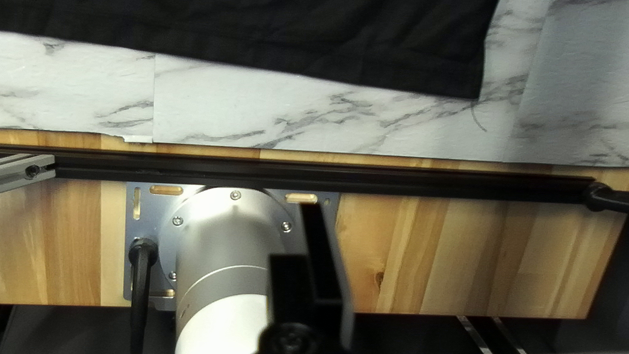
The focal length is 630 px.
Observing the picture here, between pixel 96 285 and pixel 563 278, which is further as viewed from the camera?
pixel 563 278

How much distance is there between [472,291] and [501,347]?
0.074m

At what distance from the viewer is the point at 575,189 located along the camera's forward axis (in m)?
0.606

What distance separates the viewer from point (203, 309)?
407mm

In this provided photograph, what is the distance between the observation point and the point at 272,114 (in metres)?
0.526

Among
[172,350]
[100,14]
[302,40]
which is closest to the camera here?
[100,14]

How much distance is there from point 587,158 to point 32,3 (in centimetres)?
48.5

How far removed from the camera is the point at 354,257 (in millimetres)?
606

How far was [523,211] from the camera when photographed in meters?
0.620

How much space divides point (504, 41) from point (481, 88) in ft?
0.132

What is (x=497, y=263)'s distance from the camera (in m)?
0.641

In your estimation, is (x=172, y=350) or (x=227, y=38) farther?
(x=172, y=350)

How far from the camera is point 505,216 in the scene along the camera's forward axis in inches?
24.39

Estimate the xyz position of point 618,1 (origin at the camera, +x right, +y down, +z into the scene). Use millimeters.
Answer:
(238, -138, 548)

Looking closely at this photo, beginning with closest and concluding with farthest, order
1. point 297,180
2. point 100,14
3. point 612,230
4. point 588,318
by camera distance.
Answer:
point 100,14, point 297,180, point 612,230, point 588,318

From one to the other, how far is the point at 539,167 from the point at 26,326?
1.641ft

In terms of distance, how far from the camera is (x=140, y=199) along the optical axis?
21.04 inches

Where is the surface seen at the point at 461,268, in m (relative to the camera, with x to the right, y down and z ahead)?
(0.141, 0.089, 0.635)

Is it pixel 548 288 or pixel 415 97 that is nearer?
pixel 415 97

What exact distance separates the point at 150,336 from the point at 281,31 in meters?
0.309

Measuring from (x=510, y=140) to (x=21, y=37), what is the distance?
413 mm

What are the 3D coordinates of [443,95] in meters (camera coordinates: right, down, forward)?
(0.104, -0.066, 0.543)

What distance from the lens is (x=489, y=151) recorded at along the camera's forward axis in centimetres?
58.0
